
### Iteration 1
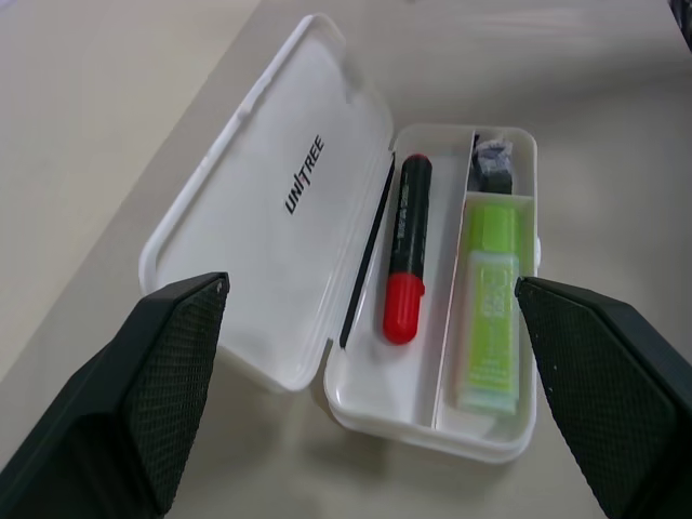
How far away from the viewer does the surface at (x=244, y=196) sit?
0.160 m
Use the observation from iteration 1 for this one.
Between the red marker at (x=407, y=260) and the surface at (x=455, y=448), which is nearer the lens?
the surface at (x=455, y=448)

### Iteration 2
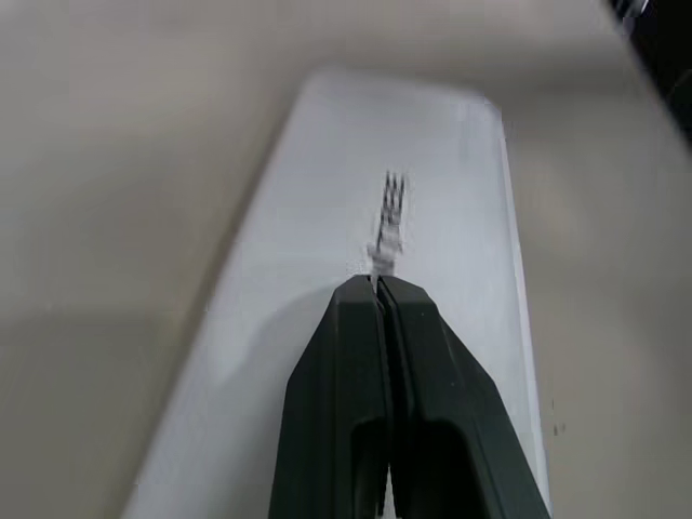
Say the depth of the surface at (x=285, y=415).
0.062 m
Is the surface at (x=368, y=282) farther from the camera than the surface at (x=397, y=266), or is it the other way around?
the surface at (x=397, y=266)
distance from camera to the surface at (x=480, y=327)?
0.106 m
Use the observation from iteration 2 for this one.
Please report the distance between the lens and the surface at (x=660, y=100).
0.276 m
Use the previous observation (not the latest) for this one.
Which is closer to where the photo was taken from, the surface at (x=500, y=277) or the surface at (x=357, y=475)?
the surface at (x=357, y=475)
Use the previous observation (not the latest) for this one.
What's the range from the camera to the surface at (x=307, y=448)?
0.183 m
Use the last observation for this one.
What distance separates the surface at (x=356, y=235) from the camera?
0.117 m
